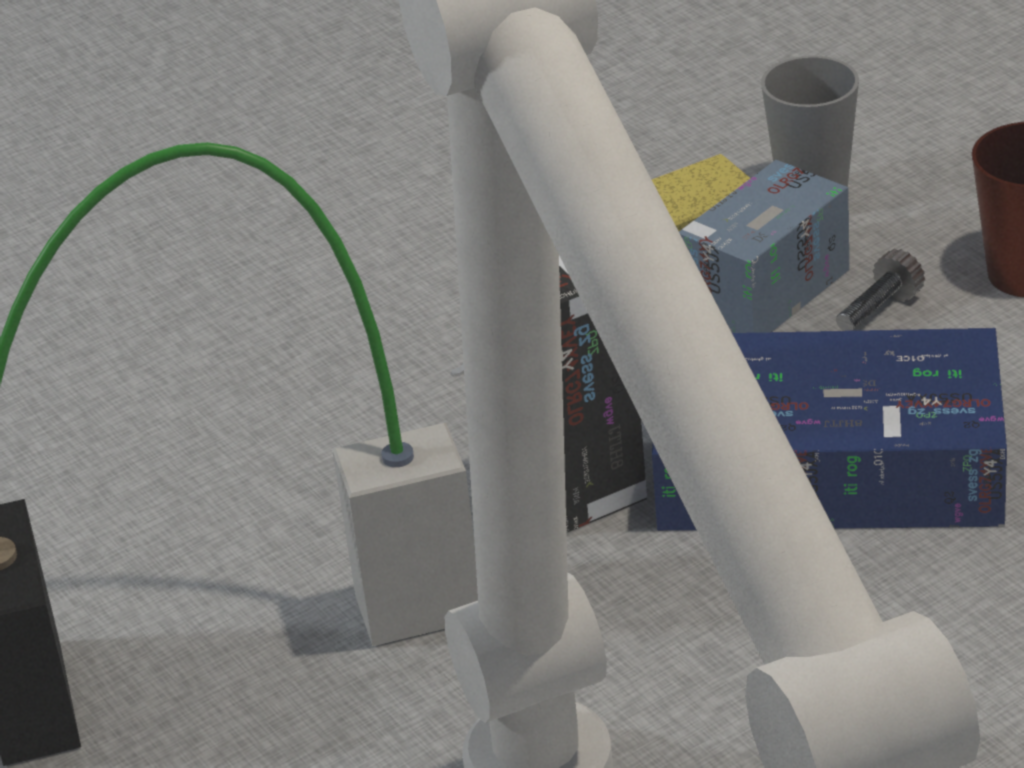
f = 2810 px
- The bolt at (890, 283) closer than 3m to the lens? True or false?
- true
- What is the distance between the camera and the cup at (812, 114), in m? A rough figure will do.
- Depth: 2.2m.
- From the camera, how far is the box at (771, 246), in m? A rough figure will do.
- Maybe 2.1m.
